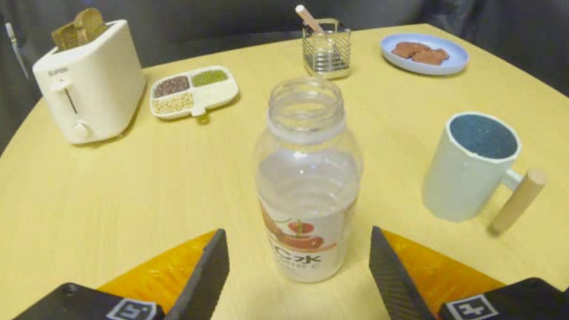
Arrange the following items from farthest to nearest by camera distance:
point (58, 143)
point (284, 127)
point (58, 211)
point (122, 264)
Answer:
point (58, 143)
point (58, 211)
point (122, 264)
point (284, 127)

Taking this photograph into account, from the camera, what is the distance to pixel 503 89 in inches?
19.01

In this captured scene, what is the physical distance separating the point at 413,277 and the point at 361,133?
1.064 ft

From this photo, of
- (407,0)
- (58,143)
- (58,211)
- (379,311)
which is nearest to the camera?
(379,311)

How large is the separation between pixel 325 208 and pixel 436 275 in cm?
7.2

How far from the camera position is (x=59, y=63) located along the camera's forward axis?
0.310 metres

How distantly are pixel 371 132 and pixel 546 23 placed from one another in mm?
1042

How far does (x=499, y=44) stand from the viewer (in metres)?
0.930

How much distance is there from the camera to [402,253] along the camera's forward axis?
0.391 feet

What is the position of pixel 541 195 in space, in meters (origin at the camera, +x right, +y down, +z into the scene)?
(0.326, 0.069, 0.284)

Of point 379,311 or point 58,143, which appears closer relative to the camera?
point 379,311

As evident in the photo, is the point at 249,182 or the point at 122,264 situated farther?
the point at 249,182

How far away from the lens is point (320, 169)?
0.147 m

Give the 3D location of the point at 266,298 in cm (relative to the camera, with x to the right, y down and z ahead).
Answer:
(-1.8, 14.0, 24.1)

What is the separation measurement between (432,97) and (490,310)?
19.29 inches

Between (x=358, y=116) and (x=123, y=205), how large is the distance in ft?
1.155

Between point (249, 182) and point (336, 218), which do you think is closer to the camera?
point (336, 218)

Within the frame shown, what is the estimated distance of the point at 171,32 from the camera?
717mm

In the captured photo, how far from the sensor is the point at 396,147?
377 millimetres

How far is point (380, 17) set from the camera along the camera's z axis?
0.830 meters

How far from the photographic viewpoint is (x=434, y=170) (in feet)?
0.911

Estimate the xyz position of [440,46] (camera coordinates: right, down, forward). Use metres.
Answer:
(0.372, -0.301, 0.605)

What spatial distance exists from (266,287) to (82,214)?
0.238m
